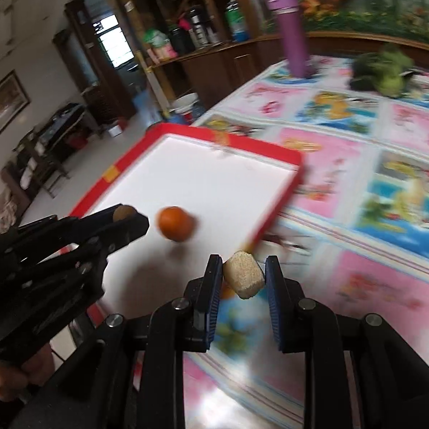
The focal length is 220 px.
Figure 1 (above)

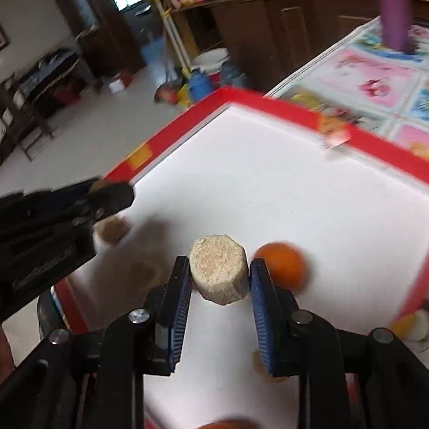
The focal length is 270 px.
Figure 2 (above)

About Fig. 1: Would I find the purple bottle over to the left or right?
right
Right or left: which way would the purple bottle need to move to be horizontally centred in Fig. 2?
left
